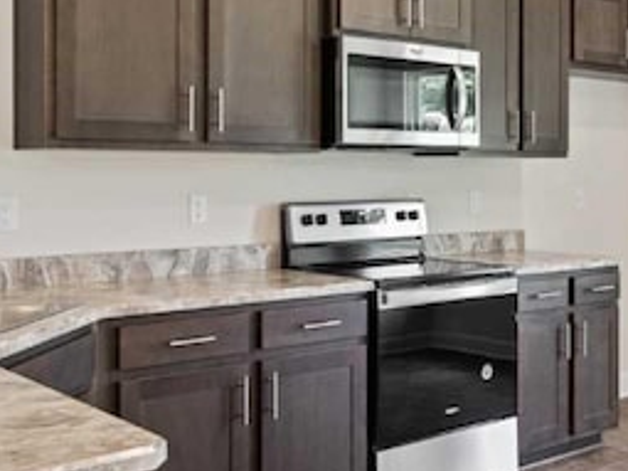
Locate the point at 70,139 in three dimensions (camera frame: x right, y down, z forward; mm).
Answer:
(-749, -299, 3112)

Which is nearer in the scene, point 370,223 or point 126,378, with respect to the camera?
point 126,378

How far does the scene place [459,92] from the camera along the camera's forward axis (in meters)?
3.92

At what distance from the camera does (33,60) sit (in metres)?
3.17

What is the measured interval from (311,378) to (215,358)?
0.38 metres

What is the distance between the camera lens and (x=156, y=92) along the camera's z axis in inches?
128

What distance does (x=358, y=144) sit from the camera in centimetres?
365

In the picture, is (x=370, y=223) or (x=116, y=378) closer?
(x=116, y=378)

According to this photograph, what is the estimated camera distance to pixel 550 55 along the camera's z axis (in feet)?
14.8

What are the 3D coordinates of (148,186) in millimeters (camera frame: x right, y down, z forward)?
(-602, -183, 3682)

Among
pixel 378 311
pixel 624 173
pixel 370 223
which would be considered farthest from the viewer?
pixel 624 173

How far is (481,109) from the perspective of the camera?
4227 millimetres

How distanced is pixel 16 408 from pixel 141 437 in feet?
0.97

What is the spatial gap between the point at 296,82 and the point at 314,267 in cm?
79

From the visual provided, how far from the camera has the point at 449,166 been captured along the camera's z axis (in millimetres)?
4569

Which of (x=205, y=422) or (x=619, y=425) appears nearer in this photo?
(x=205, y=422)

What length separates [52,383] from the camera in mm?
2598

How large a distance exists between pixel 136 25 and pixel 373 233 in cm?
145

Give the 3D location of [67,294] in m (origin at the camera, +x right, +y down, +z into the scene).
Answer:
(-0.77, 0.19, 3.18)

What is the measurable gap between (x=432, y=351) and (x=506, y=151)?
115 centimetres

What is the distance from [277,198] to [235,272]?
0.37 meters

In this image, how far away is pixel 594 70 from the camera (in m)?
4.83

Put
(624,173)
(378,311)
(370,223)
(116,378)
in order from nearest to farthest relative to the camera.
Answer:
(116,378) < (378,311) < (370,223) < (624,173)
